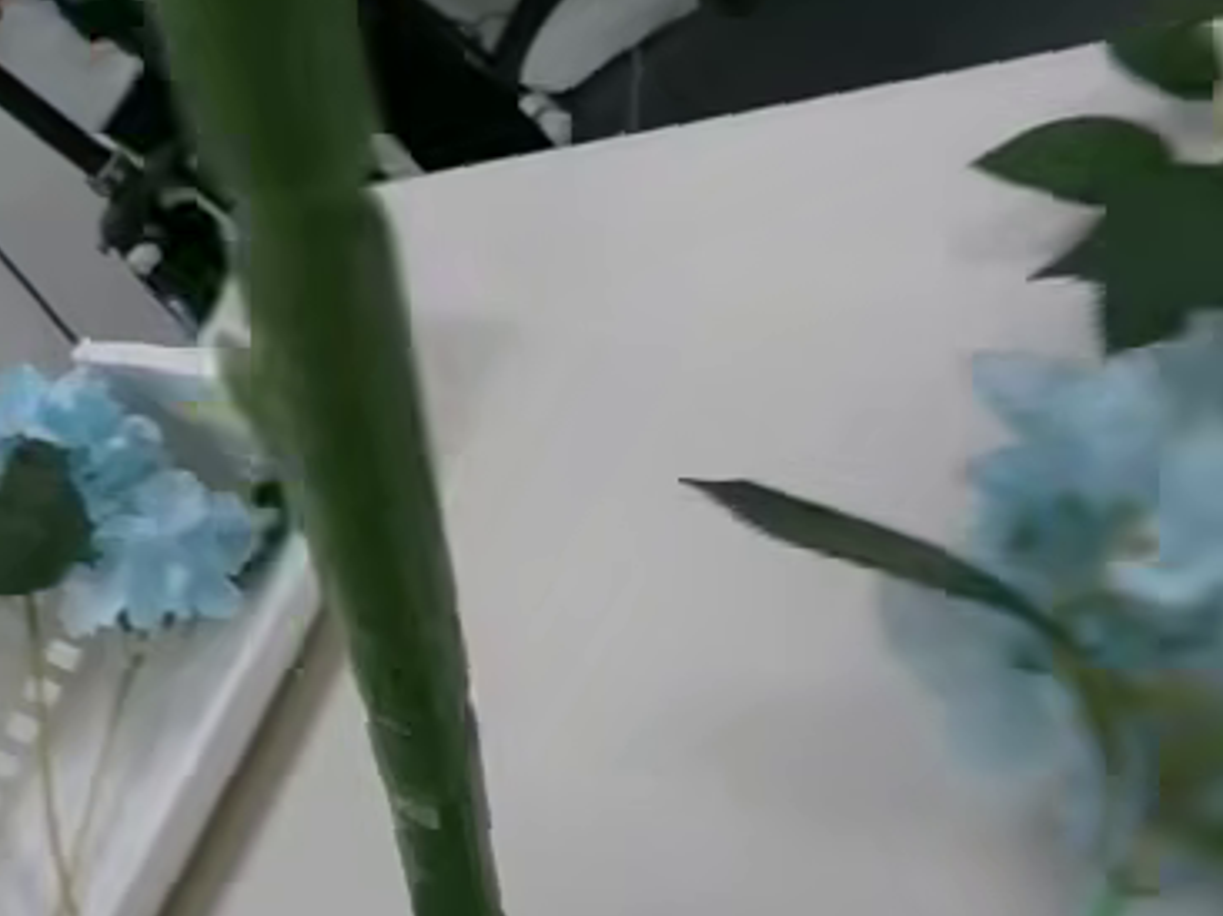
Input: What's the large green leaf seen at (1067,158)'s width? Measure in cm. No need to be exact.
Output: 3 cm
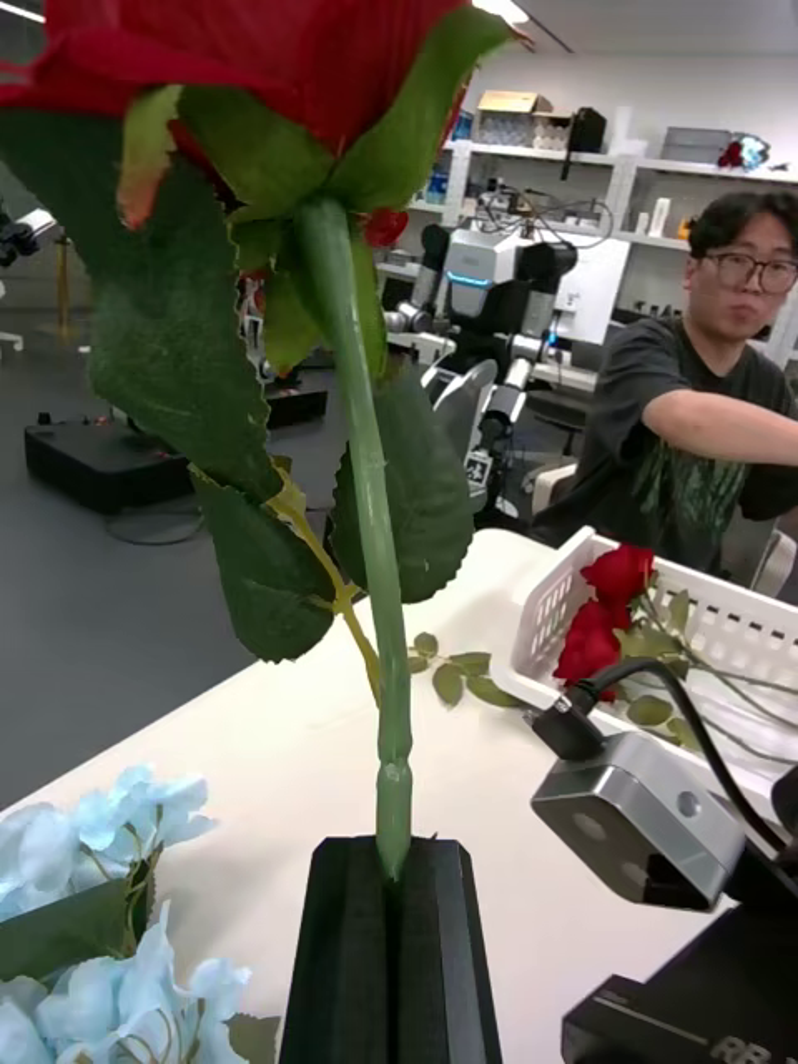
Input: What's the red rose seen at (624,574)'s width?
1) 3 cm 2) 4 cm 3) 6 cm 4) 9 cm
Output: 4) 9 cm
